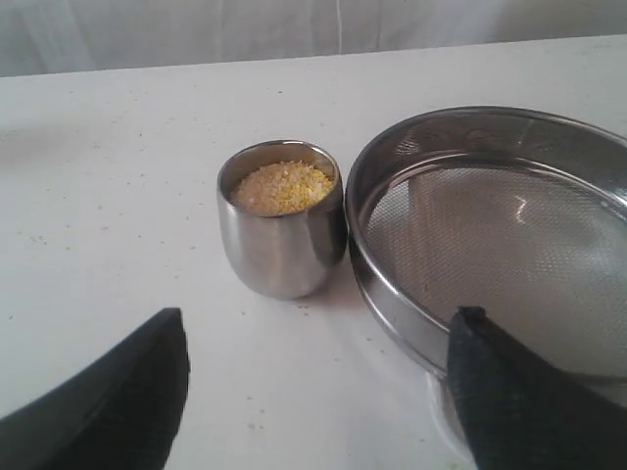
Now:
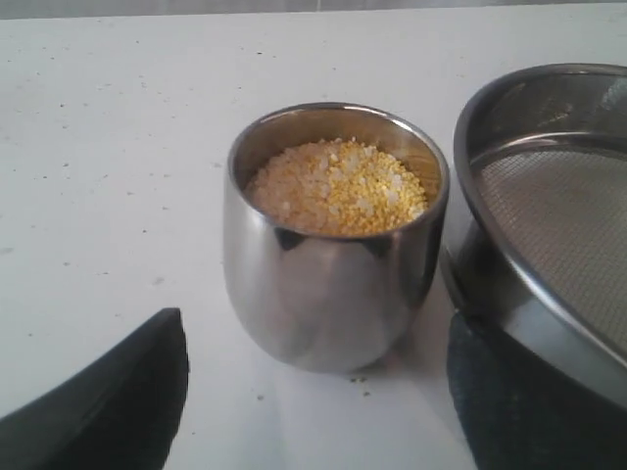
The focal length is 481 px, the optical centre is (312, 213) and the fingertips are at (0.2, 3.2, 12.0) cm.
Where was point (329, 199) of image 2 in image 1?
[276, 196]
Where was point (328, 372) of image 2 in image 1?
[284, 300]
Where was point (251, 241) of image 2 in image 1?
[231, 222]
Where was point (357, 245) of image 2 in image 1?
[279, 219]
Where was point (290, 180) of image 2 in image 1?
[257, 186]
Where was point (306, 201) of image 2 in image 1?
[263, 197]
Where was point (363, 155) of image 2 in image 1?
[304, 171]
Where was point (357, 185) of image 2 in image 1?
[294, 189]
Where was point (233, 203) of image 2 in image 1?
[220, 199]
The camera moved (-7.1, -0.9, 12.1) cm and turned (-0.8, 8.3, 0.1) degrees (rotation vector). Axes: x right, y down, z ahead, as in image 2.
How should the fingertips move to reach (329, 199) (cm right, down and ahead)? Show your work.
Match in image 1: (276, 196)
Lens distortion: small
With the camera's turn undone = (276, 196) rotated by (0.8, -8.3, -0.1) degrees = (205, 189)
Shift in x = 205 - 329 = -124 px
Pixels from centre = 205 - 312 = -107 px
Depth = (focal length · move right - pixels from centre · move ahead) / shift = (481 · (-7.1) - (-107) · 12.1) / (-124) = (-3415.1 - (-1294.7)) / (-124) = -2120.4 / (-124) = 17.1 cm
Right of the camera = (x - centre x) · depth / focal length = (329 - 312) · 17.1 / 481 = 0.6 cm
Down from the camera = (y - centre y) · depth / focal length = (199 - 213) · 17.1 / 481 = -0.5 cm
Offset = (right, down, depth) - fingertips = (0.6, -0.5, 17.1) - (0.2, 3.2, 12.0) = (0.4, -3.7, 5.1) cm
If I closed now, would that point be between the fingertips? no
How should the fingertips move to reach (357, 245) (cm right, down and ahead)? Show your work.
Match in image 1: (279, 219)
Lens distortion: small
With the camera's turn undone = (279, 219) rotated by (0.8, -8.3, -0.1) degrees = (208, 212)
Shift in x = 208 - 357 = -149 px
Pixels from centre = 208 - 312 = -104 px
Depth = (focal length · move right - pixels from centre · move ahead) / shift = (481 · (-7.1) - (-104) · 12.1) / (-149) = (-3415.1 - (-1258.4)) / (-149) = -2156.7 / (-149) = 14.5 cm
Right of the camera = (x - centre x) · depth / focal length = (357 - 312) · 14.5 / 481 = 1.4 cm
Down from the camera = (y - centre y) · depth / focal length = (245 - 213) · 14.5 / 481 = 1.0 cm
Offset = (right, down, depth) - fingertips = (1.4, 1.0, 14.5) - (0.2, 3.2, 12.0) = (1.2, -2.2, 2.5) cm
If I closed now, would that point be between the fingertips? no
